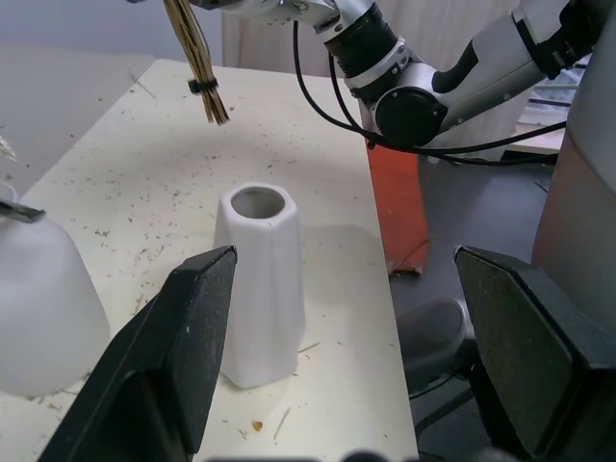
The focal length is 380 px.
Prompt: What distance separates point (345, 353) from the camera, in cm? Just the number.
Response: 29.7

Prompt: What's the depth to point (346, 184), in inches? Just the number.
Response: 18.8

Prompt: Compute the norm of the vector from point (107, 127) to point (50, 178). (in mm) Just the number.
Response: 133

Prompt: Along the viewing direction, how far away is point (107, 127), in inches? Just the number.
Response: 20.6

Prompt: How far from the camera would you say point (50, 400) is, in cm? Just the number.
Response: 24.9

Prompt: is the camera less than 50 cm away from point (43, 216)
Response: Yes.

